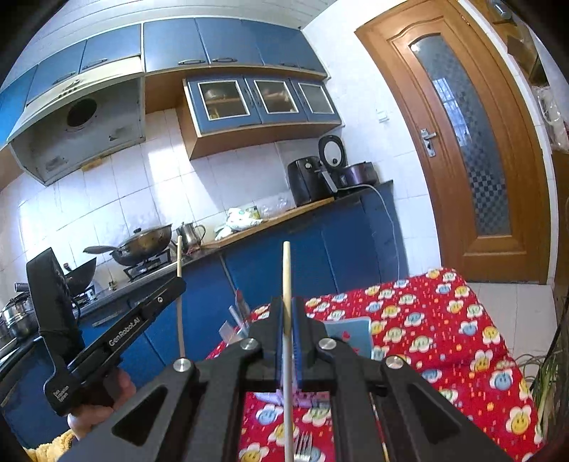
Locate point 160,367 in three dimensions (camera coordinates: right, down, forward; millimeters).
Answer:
(-456, 440, 611)

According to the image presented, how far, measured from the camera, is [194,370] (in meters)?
0.063

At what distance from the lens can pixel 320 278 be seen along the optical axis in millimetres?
1008

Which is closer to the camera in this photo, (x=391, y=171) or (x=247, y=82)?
(x=247, y=82)

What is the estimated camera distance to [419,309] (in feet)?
1.148

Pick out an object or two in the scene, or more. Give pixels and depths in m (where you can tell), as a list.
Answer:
- wooden door (473, 149)
- wok (142, 245): 0.738 m
- metal fork (303, 450)
- red cartoon-print cloth (445, 327): 0.271 m
- steel kettle (190, 233): 1.077 m

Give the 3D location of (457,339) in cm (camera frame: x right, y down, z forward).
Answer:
(26.1, 14.1, 23.0)

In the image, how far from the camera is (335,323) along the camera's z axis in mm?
265

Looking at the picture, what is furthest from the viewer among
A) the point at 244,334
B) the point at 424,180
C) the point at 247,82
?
the point at 424,180

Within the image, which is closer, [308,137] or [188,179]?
[188,179]

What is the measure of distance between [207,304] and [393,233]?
125.8 centimetres

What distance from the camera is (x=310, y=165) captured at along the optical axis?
4.036 feet

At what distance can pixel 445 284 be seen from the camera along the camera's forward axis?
37.8 cm

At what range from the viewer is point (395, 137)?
118.7cm

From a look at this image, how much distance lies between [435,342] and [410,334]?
5.3 cm

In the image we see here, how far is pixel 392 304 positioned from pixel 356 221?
0.815m

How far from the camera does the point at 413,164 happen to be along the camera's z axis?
118.2 cm

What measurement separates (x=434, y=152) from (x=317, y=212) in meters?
0.861
